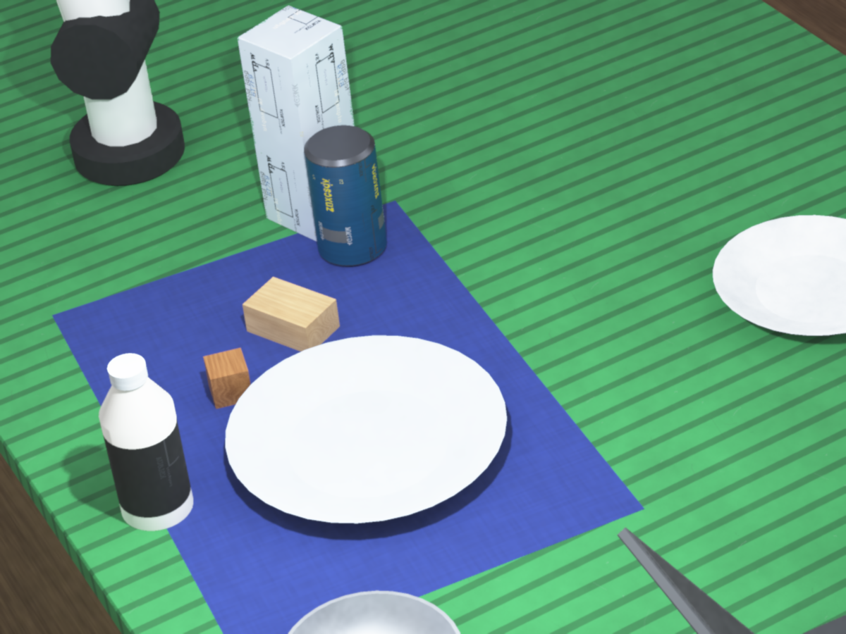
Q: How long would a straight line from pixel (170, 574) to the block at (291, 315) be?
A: approximately 1.0ft
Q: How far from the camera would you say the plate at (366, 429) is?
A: approximately 6.2ft
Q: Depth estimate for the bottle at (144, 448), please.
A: approximately 5.8ft
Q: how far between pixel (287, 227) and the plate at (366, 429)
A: approximately 1.0ft
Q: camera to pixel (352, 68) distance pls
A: approximately 7.7ft
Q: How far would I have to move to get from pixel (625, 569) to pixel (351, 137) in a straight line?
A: approximately 1.7ft
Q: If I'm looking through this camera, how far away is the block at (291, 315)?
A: approximately 6.5ft
